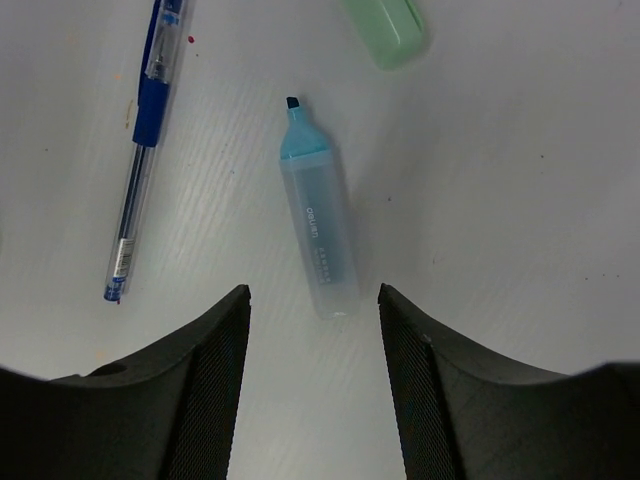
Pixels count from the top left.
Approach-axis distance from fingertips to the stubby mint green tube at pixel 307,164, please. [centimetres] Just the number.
5.3
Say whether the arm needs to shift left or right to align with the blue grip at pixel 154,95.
left
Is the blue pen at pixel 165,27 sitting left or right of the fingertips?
left
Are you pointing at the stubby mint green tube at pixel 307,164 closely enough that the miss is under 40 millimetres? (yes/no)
Yes
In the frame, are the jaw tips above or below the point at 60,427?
Above
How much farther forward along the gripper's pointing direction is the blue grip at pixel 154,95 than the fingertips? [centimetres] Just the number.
7.9
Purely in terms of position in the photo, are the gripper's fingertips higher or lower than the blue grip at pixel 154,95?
Lower
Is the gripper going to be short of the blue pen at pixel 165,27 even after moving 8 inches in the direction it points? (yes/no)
No
